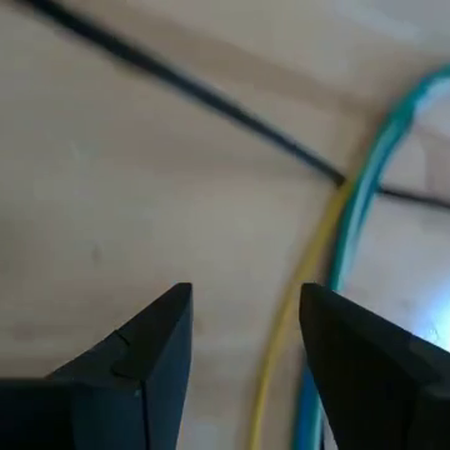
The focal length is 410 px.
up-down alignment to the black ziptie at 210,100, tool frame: up by 2 inches
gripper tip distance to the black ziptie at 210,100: 3 inches
